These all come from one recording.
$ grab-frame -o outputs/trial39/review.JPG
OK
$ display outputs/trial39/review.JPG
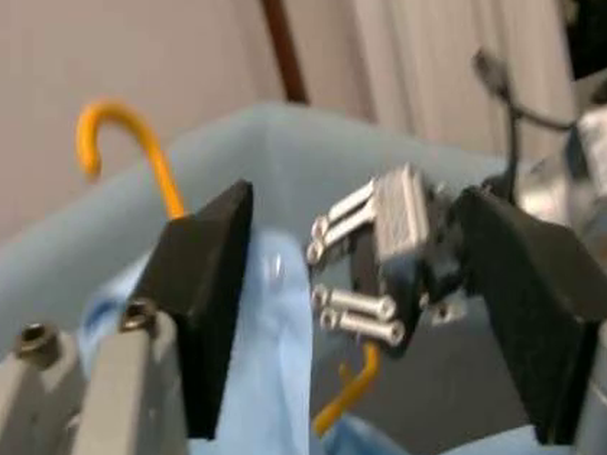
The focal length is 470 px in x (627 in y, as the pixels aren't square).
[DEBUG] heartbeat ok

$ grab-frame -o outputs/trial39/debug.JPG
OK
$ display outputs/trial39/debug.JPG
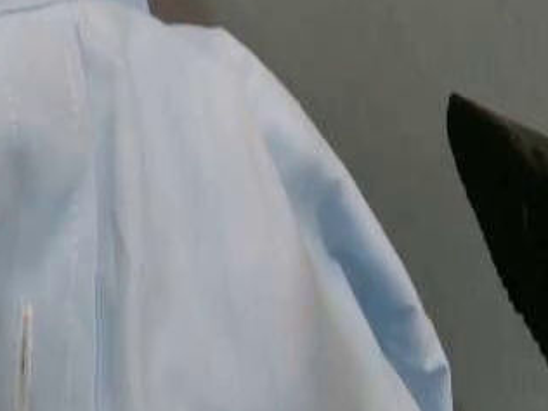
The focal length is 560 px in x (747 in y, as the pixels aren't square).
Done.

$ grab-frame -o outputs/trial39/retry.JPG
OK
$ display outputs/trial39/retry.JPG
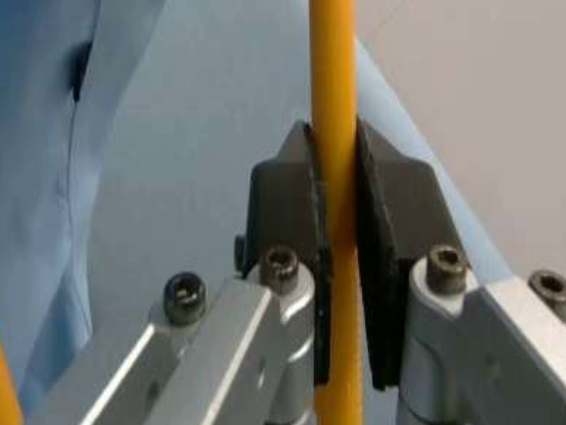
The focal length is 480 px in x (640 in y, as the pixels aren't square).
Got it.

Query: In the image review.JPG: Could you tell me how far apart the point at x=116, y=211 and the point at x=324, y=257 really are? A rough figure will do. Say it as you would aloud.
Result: Four hundred twenty-two millimetres
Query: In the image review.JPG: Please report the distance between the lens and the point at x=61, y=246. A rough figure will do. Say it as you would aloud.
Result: Five hundred ninety-one millimetres
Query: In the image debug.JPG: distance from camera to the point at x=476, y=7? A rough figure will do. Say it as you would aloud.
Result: Three hundred fifty-seven millimetres
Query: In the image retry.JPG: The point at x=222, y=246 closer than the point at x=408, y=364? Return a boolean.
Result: False
